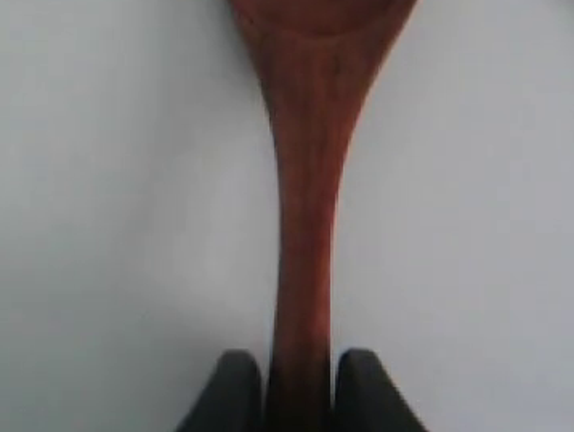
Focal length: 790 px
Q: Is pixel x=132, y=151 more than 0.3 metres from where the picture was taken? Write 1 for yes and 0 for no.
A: 0
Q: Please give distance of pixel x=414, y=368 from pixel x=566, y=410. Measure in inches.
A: approx 1.1 inches
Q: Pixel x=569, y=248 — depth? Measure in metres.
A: Estimated at 0.139 metres.
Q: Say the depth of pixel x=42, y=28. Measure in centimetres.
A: Roughly 13.8 centimetres.
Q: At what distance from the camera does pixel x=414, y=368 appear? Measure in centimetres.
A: About 13.3 centimetres.
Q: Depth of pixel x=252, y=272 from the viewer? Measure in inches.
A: About 5.3 inches from the camera.
